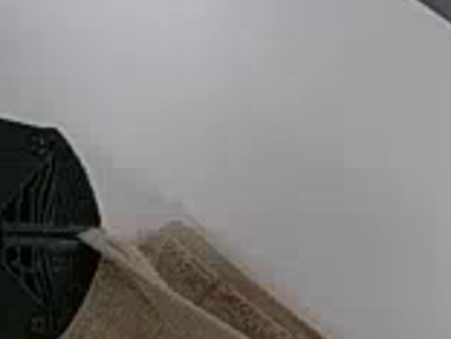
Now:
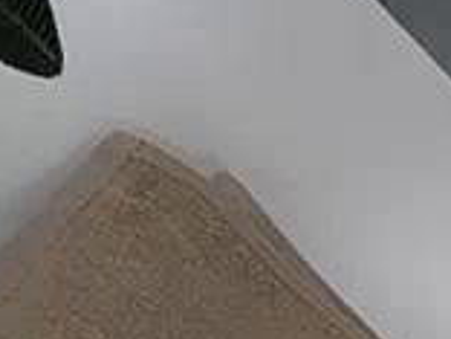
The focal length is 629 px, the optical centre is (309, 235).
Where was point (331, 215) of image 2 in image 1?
[344, 222]
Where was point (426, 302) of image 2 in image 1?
out of view
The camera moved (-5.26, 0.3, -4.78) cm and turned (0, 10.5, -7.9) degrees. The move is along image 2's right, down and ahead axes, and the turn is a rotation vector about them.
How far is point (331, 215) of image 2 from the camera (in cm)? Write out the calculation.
Match in image 1: (344, 222)
Lens distortion: small
Corrected for the turn = (344, 222) rotated by (0, -10.5, 7.9) degrees = (230, 219)
Parallax in x = 230 - 331 = -101 px
Pixels from centre = 230 - 309 = -79 px
Depth = (focal length · move right - pixels from centre · move ahead) / parallax = (629 · (-5.26) - (-79) · (-4.78)) / (-101) = (-3308.54 - 377.62) / (-101) = -3686.16 / (-101) = 36.5 cm
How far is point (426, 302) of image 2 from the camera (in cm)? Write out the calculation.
Match in image 1: out of view, so can't triangulate
Estimated depth ≈ 39.0 cm
